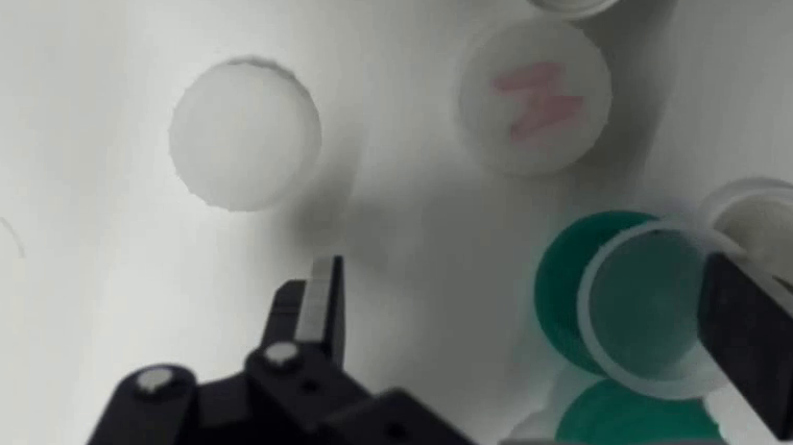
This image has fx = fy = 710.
<question>Need depth of the loose white cap located at x=245, y=134 from the camera.
Options: 19 cm | 40 cm</question>
<answer>19 cm</answer>
<question>Calculate the distance from the loose white cap located at x=245, y=134 to the green cap located at x=562, y=289.
Options: 9 cm | 19 cm | 41 cm | 88 cm</question>
<answer>9 cm</answer>
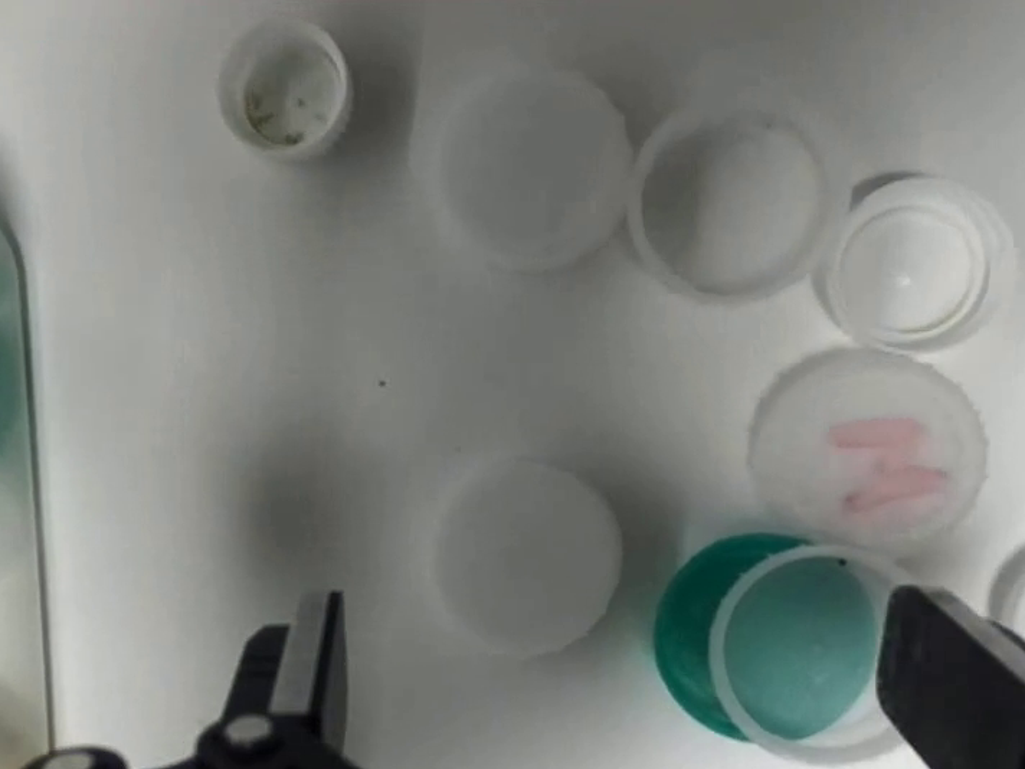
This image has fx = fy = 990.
<question>Need depth of the whitish cap located at x=527, y=558 from the camera.
Options: 20 cm | 31 cm</question>
<answer>20 cm</answer>
<question>Calculate the distance from the whitish cap located at x=527, y=558 to the teal cap located at x=691, y=635.
Options: 4 cm | 6 cm</question>
<answer>4 cm</answer>
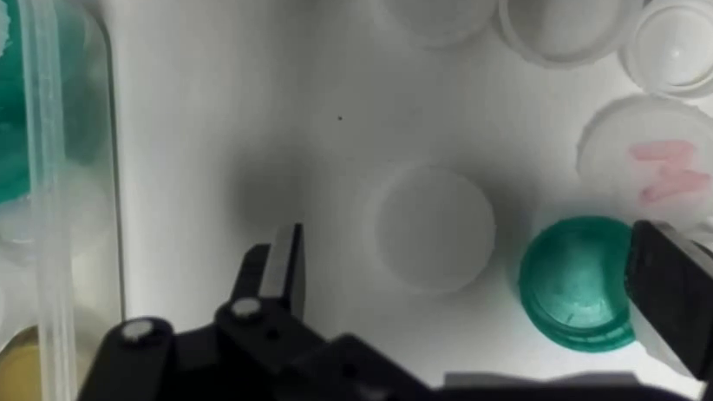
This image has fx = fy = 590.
<question>Need depth of the white cap located at x=434, y=228 from the camera.
Options: 6 cm | 11 cm | 18 cm</question>
<answer>18 cm</answer>
<question>Calculate the distance from the white cap located at x=434, y=228 to the teal-green cap located at x=572, y=284.
Options: 3 cm | 4 cm</question>
<answer>4 cm</answer>
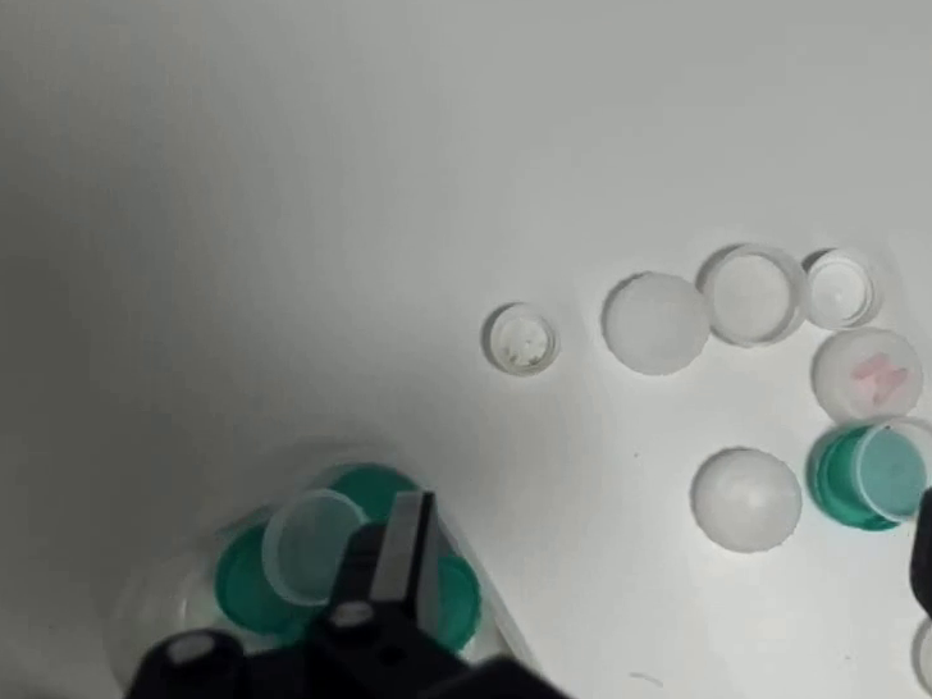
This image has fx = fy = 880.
<question>Need depth of the white cap located at x=745, y=498 from the camera.
Options: 22 cm | 33 cm</question>
<answer>33 cm</answer>
